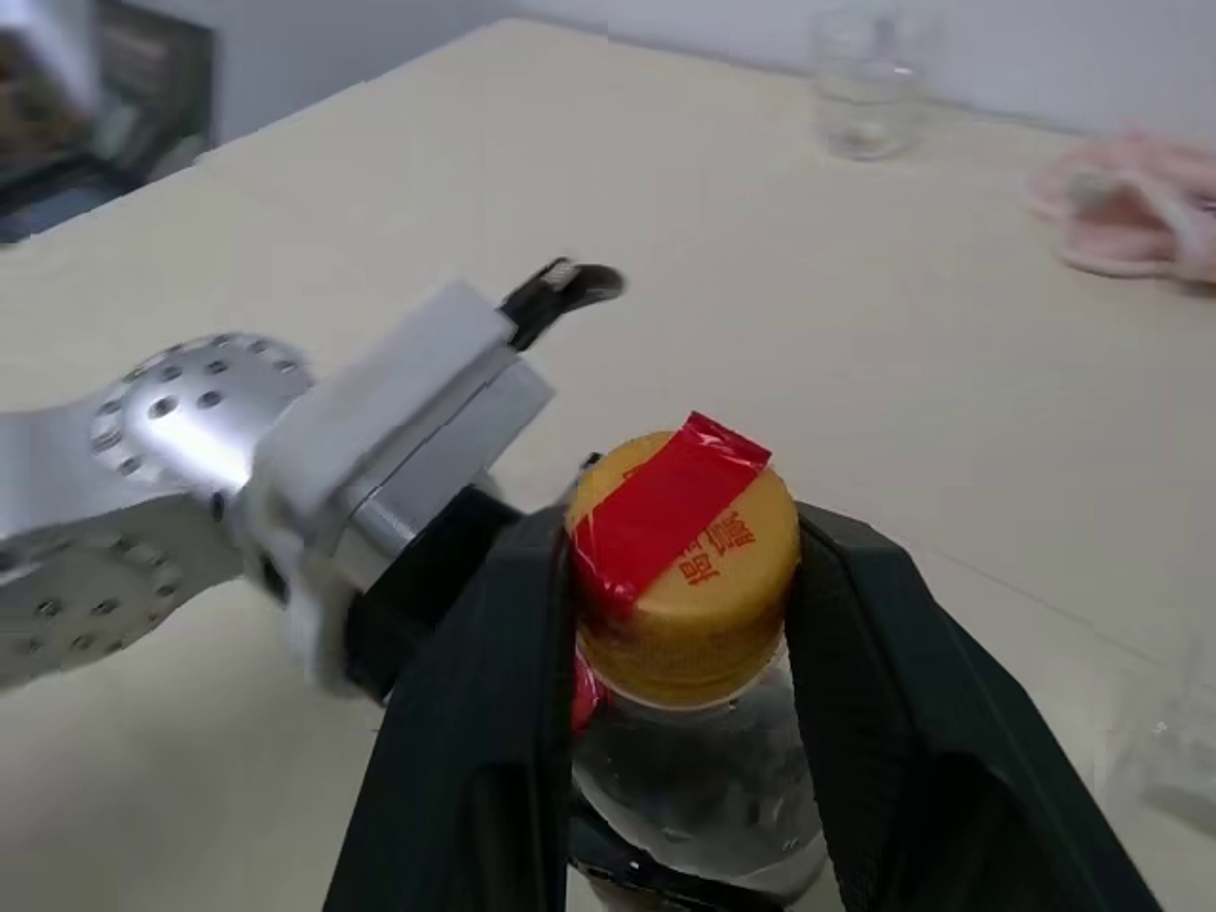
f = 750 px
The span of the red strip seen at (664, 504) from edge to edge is 1.1 cm.
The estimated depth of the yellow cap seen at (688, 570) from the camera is 8.7 cm.
